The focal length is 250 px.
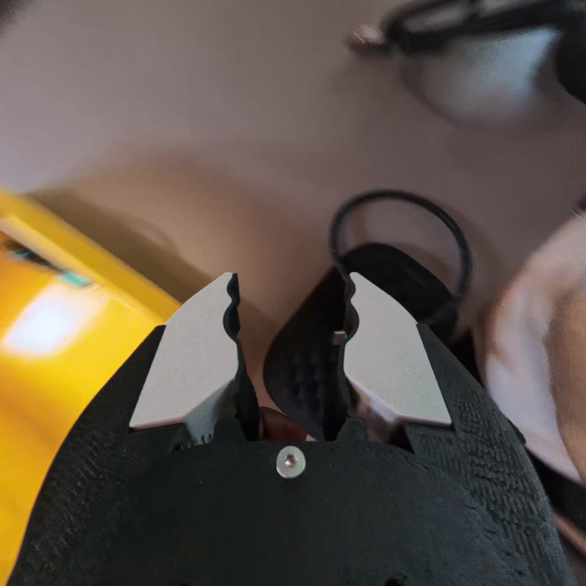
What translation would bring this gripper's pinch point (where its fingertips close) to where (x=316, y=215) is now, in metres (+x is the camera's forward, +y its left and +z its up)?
(0.104, -0.024, 0.068)

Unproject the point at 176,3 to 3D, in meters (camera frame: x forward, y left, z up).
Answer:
(0.257, 0.122, 0.303)

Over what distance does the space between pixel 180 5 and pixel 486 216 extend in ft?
1.253

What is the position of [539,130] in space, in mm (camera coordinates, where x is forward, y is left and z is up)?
(243, -243, 160)

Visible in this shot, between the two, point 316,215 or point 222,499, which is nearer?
point 222,499

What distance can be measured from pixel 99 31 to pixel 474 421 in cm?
44.2

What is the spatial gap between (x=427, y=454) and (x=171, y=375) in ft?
0.225

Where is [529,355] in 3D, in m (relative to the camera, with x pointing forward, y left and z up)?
(0.225, -0.216, -0.057)

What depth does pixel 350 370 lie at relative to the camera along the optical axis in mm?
73

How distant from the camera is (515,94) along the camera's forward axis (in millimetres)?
244

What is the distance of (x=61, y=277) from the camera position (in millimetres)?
246

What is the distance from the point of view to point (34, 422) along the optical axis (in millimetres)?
246

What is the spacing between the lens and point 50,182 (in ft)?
0.844

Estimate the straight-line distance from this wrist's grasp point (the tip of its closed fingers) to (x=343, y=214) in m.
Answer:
0.122

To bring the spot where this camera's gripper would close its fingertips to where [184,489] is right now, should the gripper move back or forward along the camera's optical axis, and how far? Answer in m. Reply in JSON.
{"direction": "back", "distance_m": 0.098}

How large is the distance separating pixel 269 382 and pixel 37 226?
0.671ft

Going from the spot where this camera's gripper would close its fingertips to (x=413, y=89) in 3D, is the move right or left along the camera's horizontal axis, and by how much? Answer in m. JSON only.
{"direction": "right", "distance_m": 0.122}

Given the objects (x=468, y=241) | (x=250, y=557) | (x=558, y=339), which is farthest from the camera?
(x=468, y=241)

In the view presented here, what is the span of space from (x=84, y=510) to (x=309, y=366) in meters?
0.186

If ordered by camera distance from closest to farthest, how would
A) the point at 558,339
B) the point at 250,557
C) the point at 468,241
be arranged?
1. the point at 250,557
2. the point at 558,339
3. the point at 468,241

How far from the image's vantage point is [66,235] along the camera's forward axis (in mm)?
186

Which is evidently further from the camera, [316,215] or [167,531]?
[316,215]

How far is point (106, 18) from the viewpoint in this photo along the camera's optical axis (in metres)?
0.259

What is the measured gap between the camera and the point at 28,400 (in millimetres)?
248

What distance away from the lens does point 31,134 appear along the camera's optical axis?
0.850ft

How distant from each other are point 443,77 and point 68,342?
0.463m
